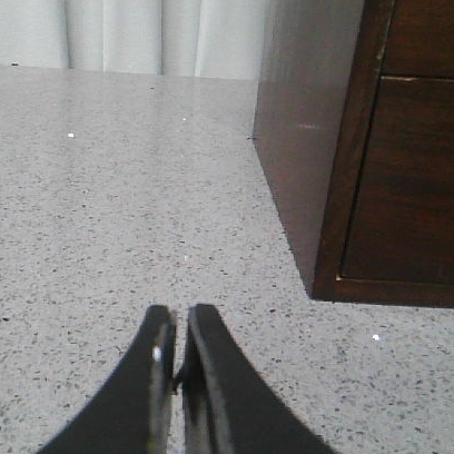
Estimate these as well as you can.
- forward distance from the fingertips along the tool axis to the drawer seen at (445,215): 0.137 m
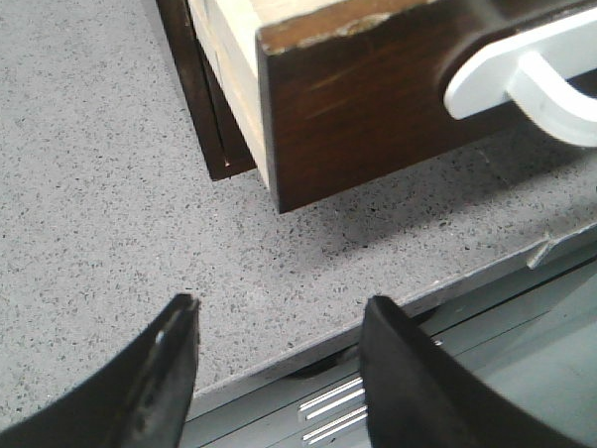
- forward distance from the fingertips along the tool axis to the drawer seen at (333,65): 0.025 m
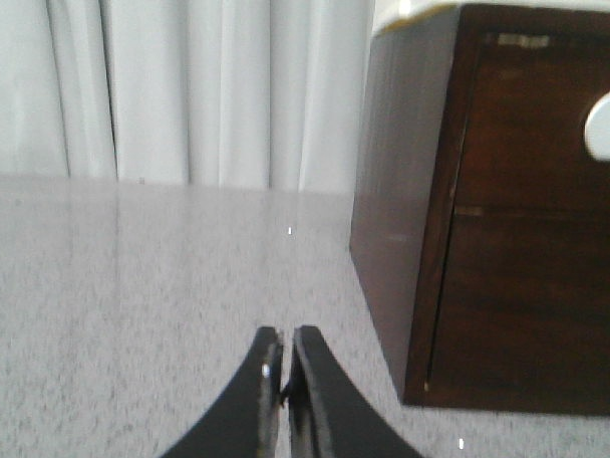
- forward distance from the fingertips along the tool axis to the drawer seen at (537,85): 0.142 m
